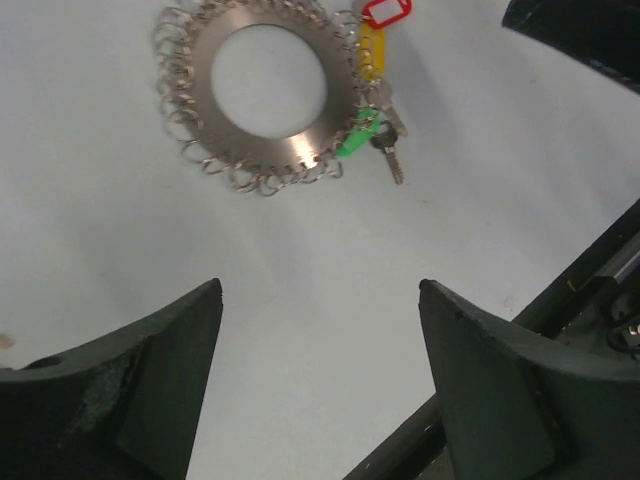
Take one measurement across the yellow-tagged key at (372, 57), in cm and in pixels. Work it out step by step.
Real size ≈ 4.3 cm
Edge pixels: (372, 28), (372, 80)
Size in pixels = 80 − 28 = 52 px
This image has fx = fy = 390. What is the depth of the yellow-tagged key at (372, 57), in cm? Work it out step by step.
Distance = focal length × real size ÷ size in pixels = 390 × 4.3 ÷ 52 = 32.2 cm
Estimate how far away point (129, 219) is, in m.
0.26
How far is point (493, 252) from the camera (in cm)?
34.4
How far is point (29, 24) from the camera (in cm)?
24.7
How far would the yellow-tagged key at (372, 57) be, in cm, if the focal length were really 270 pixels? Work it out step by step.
Distance = focal length × real size ÷ size in pixels = 270 × 4.3 ÷ 52 = 22.3 cm
